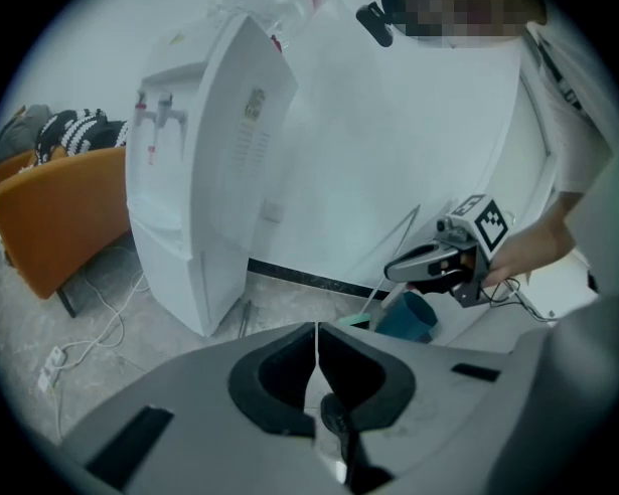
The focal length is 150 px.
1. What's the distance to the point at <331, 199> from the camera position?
~62.6cm
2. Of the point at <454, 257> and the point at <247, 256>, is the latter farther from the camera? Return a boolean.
True
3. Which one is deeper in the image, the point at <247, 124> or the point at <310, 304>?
The point at <310, 304>
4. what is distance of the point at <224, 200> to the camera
~30.0cm
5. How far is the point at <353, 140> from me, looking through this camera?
~50.4cm
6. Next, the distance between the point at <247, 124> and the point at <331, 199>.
~44.6cm
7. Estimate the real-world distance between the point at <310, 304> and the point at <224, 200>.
~64.9cm
